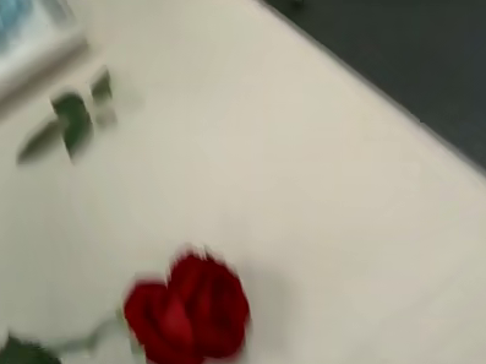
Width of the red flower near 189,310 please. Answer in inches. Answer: 3 inches
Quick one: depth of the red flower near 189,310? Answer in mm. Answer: 334 millimeters
